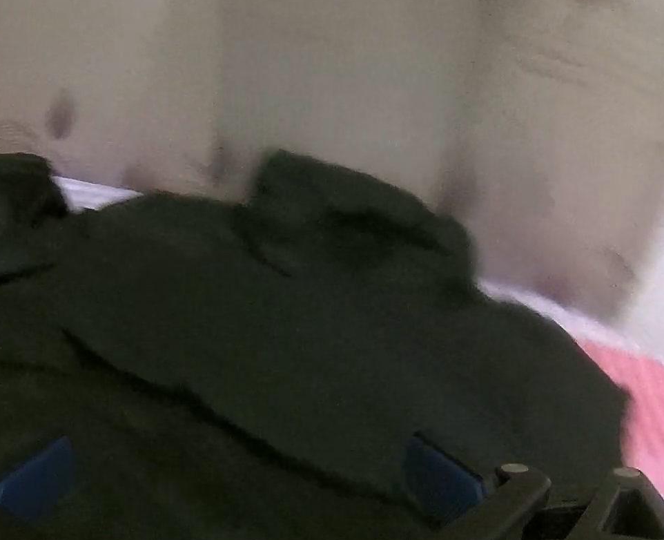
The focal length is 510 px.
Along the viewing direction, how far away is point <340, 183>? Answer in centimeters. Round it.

49 cm from the camera.

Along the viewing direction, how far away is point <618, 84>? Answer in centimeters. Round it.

41 cm from the camera.

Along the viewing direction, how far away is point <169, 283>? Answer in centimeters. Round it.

37 cm from the camera.

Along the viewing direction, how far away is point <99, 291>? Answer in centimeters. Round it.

35 cm from the camera.

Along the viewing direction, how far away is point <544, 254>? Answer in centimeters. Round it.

49 cm from the camera.

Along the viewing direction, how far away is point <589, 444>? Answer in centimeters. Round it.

28 cm from the camera.

